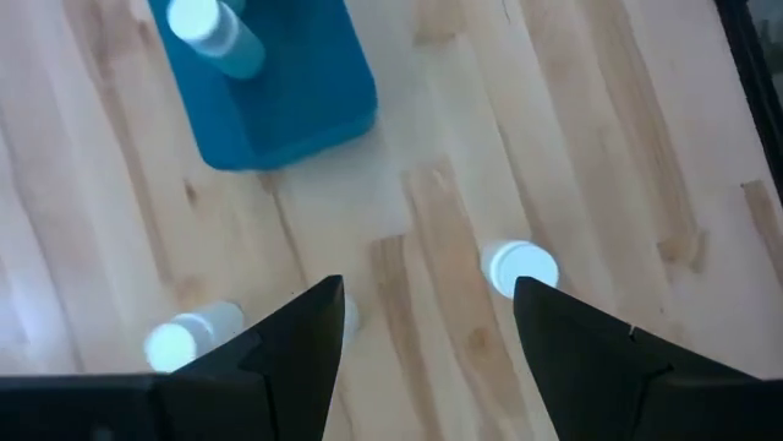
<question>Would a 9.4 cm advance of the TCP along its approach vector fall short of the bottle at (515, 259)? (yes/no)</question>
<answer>Yes.</answer>
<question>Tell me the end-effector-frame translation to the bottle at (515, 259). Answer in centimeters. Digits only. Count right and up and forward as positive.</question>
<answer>+7.6, -6.5, +16.2</answer>
